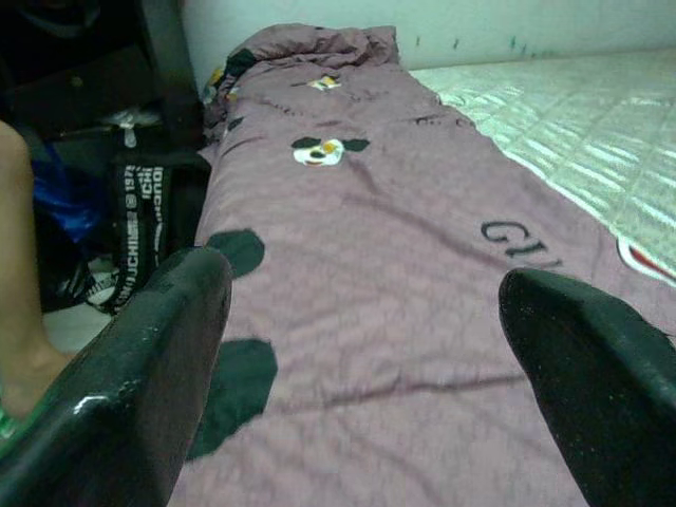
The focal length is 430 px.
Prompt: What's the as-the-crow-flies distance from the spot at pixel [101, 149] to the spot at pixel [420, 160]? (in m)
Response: I'd say 0.775m.

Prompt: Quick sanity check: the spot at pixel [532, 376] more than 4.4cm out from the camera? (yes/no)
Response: Yes.

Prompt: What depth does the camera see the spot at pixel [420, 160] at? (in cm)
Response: The camera is 61.7cm from the spot at pixel [420, 160].

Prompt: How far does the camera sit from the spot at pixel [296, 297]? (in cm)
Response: Depth: 37.3cm.

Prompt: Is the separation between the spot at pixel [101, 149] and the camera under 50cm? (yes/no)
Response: No.

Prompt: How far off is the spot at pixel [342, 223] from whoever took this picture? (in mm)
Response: Around 480mm.

